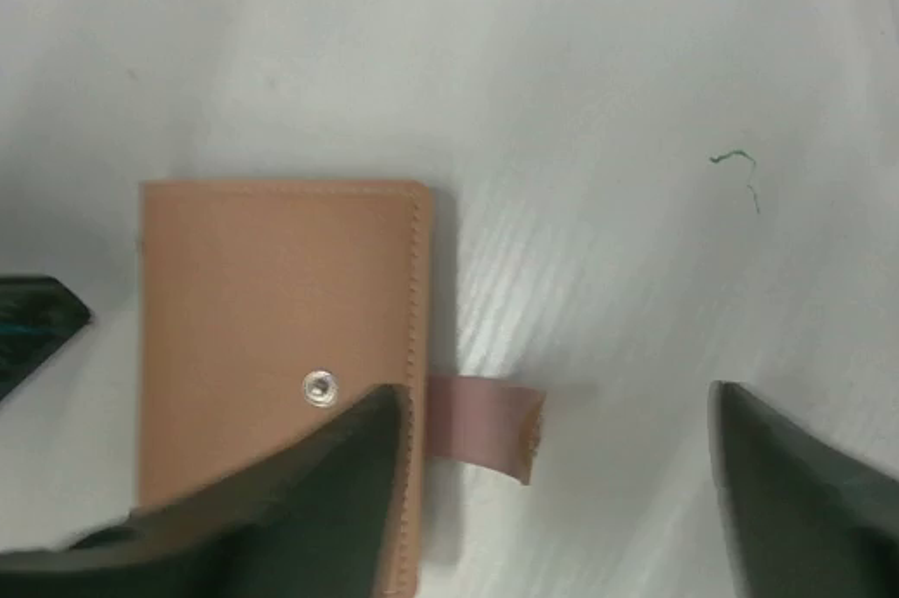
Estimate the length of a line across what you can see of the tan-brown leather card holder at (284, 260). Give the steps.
Real size ~ 7.4 cm
Edge pixels: (142, 388), (424, 393)
Size in the image = sqrt((424 - 142)**2 + (393 - 388)**2) = 282 px
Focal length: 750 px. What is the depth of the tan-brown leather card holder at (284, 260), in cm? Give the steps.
Depth = focal length * real size / size in the image = 750 * 7.4 / 282 = 19.7 cm
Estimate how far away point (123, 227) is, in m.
0.208
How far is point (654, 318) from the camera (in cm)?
18.5
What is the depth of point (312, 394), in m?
0.183
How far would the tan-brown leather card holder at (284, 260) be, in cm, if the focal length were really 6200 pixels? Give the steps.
Depth = focal length * real size / size in the image = 6200 * 7.4 / 282 = 162.7 cm
